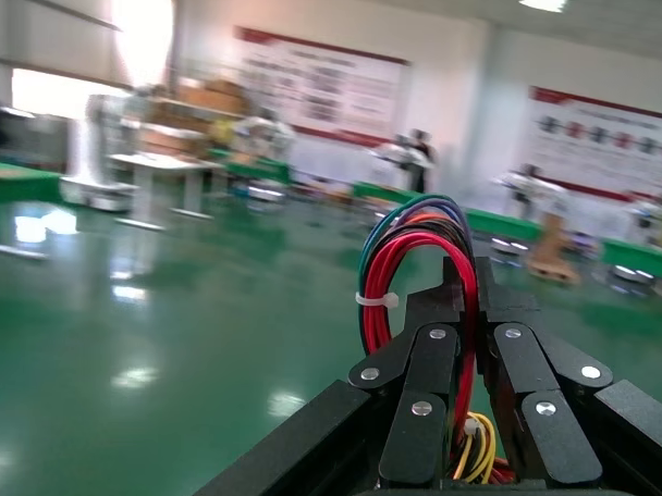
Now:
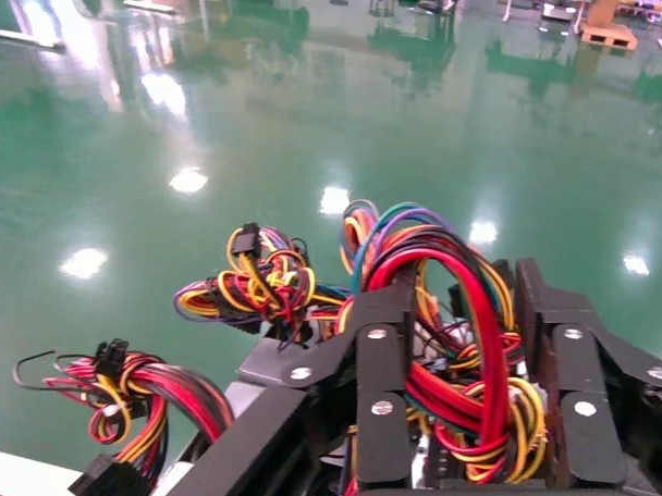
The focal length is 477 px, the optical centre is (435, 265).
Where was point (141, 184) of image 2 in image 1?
[85, 402]
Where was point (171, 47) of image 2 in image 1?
[154, 257]
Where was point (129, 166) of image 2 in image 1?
[77, 381]
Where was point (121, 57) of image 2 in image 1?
[103, 264]
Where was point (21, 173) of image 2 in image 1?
out of view
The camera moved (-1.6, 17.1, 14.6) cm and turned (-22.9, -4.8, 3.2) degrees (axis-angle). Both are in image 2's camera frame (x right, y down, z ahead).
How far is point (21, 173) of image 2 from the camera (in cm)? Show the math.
In image 1: out of view, so can't triangulate
Depth by eye: about 209.0 cm
